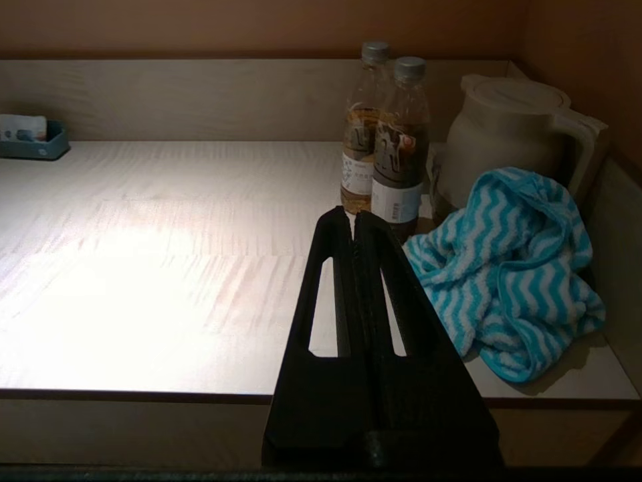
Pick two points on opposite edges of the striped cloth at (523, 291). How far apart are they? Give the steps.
Real size ≈ 18.8 cm
Endpoints: (471, 193), (559, 356)
Size in the image = sqrt((559 - 471)^2 + (356 - 193)^2) = 185 px
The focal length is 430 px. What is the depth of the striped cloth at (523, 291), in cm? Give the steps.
Depth = focal length * real size / size in the image = 430 * 18.8 / 185 = 43.7 cm
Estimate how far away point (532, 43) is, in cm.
67.6
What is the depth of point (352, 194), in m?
0.631
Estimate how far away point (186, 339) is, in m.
0.475
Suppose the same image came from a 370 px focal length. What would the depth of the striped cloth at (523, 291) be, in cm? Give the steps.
Depth = focal length * real size / size in the image = 370 * 18.8 / 185 = 37.6 cm
